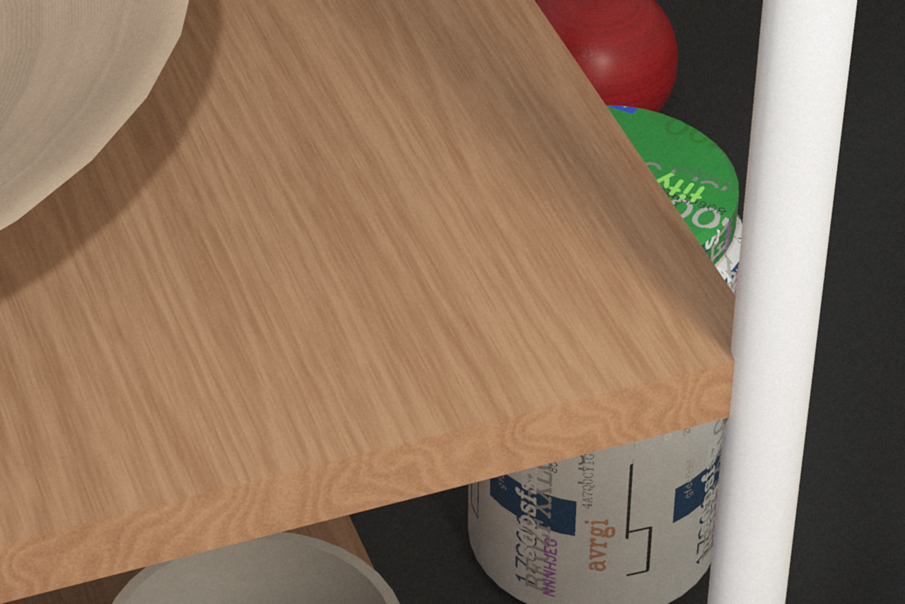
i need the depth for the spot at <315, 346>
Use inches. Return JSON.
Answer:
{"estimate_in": 18.2}
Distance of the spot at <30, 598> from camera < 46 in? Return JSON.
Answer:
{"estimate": true}
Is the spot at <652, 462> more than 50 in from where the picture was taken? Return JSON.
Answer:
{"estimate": false}
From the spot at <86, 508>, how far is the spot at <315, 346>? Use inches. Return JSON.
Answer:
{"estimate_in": 2.1}
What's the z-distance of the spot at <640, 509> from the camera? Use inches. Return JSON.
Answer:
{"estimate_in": 30.2}
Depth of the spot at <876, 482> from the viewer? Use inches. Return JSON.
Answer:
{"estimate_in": 33.3}
